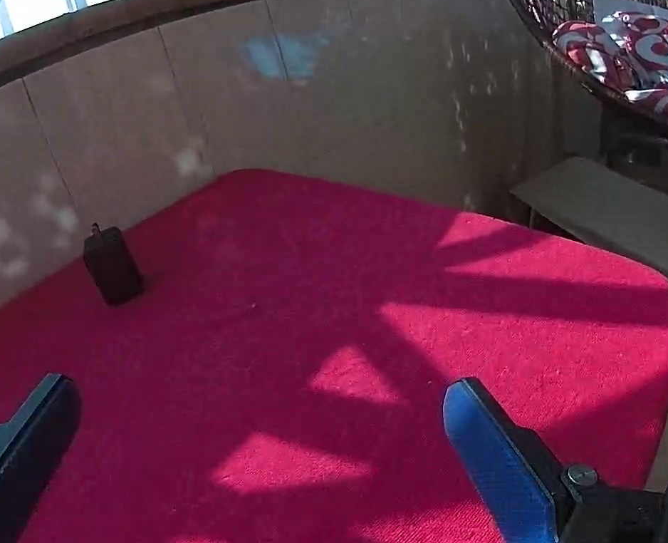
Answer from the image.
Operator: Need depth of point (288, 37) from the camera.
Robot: 65.3 cm
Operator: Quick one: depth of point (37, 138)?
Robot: 42.5 cm
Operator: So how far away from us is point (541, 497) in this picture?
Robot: 6.9 cm
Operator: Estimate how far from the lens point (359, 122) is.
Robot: 82.9 cm
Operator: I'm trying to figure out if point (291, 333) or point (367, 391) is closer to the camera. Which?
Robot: point (367, 391)
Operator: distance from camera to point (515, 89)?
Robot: 135.3 cm
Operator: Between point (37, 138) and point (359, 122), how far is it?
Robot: 59.0 cm
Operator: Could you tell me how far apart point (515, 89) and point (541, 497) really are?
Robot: 157.0 cm
